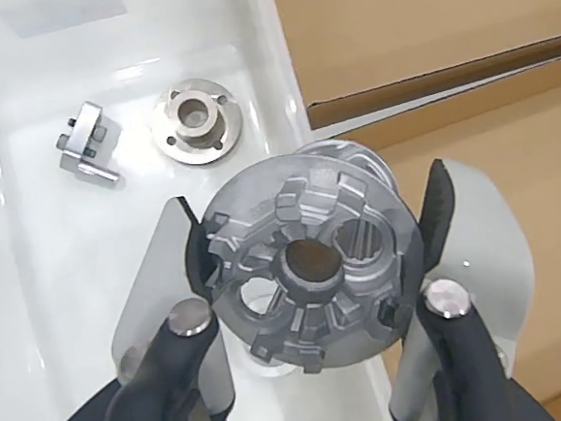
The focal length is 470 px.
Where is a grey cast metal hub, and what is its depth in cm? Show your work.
Pixel: (313, 236)
Endpoints: (278, 156), (348, 364)
Apparent size = sqrt((348 - 278)**2 + (364 - 156)**2) = 219 px
True size ~ 5.6 cm
Distance = focal length * true size / apparent size = 470 * 5.6 / 219 = 12.0 cm
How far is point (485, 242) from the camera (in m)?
0.097
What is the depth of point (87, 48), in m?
0.278
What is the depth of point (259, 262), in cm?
11.7
